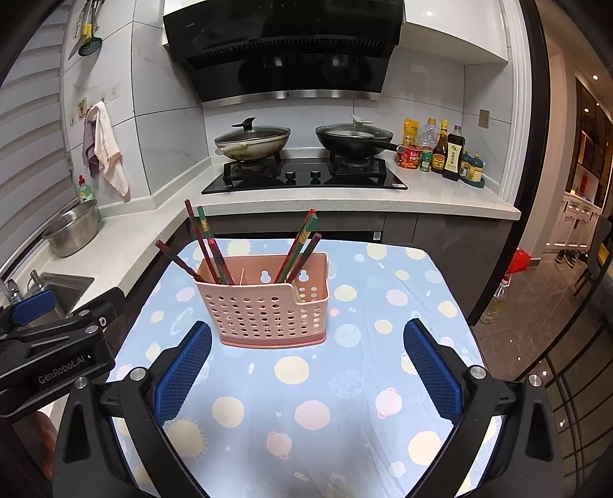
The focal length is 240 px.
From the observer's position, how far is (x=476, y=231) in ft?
2.548

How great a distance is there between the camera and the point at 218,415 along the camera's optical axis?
0.272m

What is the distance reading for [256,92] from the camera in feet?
3.033

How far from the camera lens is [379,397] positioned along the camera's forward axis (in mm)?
296

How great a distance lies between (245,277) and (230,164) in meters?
0.705

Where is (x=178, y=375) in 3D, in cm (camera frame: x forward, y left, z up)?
(7.3, 4.9, -4.5)

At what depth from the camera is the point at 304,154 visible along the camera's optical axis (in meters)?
1.167

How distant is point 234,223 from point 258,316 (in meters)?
0.516

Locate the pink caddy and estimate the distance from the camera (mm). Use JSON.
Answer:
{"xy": [267, 303], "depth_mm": 313}

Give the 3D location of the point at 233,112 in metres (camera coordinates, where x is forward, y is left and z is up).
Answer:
(1.039, 0.391, 0.767)

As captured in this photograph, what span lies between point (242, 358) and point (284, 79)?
3.651 feet

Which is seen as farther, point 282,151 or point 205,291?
point 282,151

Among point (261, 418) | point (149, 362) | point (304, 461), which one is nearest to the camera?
point (304, 461)

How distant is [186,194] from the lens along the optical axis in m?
0.824

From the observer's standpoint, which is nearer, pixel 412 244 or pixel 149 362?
pixel 149 362

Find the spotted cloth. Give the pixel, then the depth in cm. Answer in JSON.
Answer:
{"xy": [306, 402], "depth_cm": 29.8}

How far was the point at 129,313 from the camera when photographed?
1.442 ft

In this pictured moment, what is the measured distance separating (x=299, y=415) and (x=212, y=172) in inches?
43.54

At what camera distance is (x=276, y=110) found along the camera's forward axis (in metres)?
1.045
